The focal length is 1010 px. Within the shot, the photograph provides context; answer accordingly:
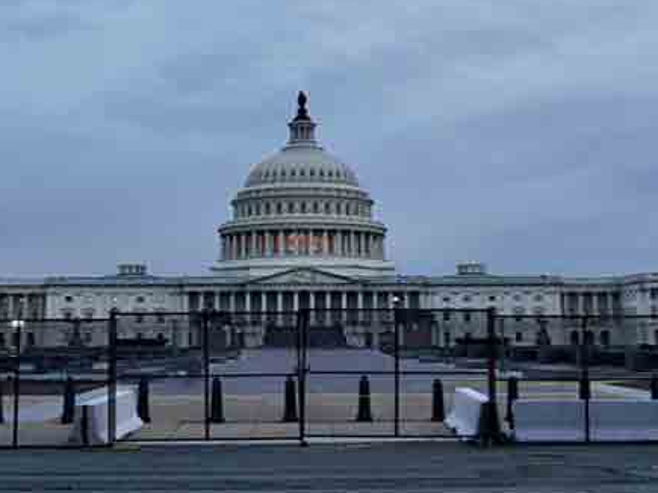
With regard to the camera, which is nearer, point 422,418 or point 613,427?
point 613,427

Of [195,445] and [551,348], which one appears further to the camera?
[551,348]

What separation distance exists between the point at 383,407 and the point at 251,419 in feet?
15.5

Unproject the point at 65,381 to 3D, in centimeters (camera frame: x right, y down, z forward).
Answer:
(-605, 311, 2312)

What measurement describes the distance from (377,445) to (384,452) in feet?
4.33

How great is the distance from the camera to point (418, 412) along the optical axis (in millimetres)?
26601

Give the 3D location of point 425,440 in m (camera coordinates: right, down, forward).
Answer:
(1.94, 3.89, 20.28)

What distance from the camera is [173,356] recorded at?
22.1m

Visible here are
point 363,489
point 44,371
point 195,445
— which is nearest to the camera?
point 363,489

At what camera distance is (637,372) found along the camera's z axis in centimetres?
2676

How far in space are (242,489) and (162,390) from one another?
21783 mm

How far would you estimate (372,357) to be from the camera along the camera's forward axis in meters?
26.8

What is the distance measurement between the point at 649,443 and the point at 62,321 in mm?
12165

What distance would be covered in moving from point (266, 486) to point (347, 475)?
1.64 m

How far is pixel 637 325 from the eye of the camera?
73.4 feet

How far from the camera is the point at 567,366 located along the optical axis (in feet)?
84.5

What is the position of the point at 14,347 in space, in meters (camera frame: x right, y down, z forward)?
(-6.42, 2.05, 20.50)

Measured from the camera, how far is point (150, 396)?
3188cm

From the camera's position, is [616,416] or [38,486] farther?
[616,416]

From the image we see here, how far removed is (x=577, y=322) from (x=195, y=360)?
8332 mm

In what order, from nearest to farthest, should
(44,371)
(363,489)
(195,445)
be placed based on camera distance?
1. (363,489)
2. (195,445)
3. (44,371)

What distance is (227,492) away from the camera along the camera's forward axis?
43.5 feet

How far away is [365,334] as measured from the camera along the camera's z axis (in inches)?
902
